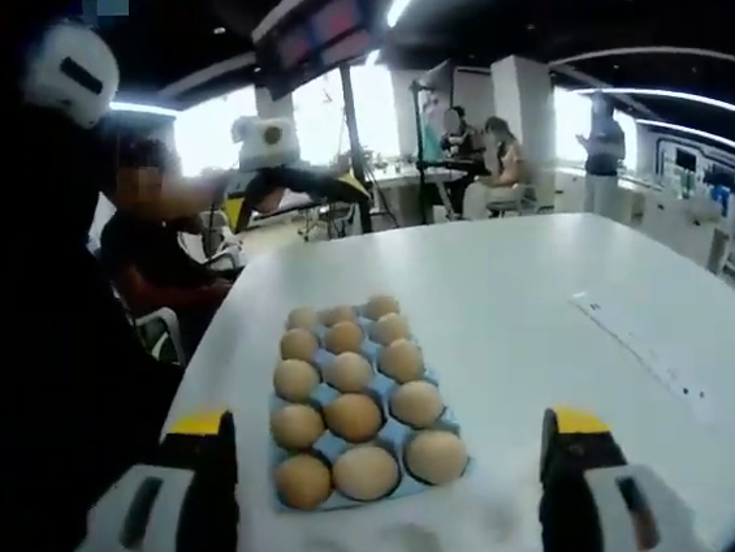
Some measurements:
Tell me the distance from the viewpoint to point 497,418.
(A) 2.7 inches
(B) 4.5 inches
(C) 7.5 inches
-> C
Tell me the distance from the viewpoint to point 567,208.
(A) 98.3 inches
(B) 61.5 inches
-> A
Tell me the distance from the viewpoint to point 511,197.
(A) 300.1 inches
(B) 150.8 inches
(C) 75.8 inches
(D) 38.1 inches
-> C
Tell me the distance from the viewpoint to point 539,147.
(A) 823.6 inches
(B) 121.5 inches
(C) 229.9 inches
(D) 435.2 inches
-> B
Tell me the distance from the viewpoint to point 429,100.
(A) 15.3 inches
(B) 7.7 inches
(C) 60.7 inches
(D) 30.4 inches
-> C
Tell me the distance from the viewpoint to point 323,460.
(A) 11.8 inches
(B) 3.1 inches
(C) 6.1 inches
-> C
